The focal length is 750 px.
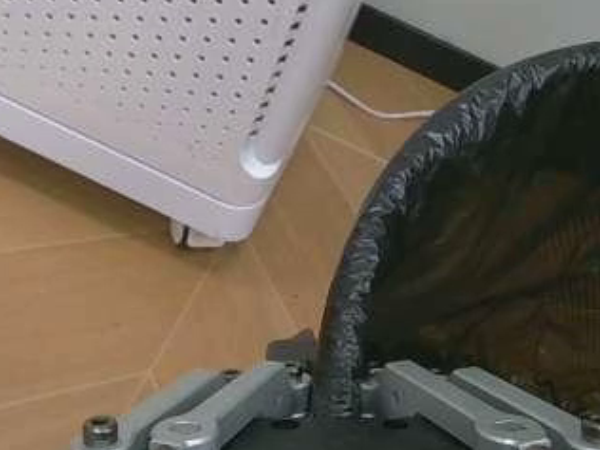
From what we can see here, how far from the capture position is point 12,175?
68.4 centimetres

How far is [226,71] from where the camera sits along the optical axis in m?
0.53

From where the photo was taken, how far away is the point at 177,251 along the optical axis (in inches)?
27.20

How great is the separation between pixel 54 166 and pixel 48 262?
0.12 metres

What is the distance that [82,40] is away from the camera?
546mm

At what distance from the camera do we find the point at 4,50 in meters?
0.57

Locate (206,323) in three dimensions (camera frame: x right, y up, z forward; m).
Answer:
(-0.081, -0.085, 0.647)

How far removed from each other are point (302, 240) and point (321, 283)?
0.06m

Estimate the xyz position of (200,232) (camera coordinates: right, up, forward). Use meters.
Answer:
(-0.084, -0.007, 0.633)

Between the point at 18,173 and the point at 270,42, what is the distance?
1.025ft

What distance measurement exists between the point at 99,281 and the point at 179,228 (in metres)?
0.08

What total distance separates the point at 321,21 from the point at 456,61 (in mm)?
573

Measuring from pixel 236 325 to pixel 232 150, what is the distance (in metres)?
0.17

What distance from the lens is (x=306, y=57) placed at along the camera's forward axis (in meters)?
0.52

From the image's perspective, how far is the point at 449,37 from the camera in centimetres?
102.4

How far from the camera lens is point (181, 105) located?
55.8cm

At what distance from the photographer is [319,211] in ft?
2.61

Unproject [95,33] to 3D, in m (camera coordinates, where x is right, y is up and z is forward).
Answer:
(-0.149, 0.140, 0.538)
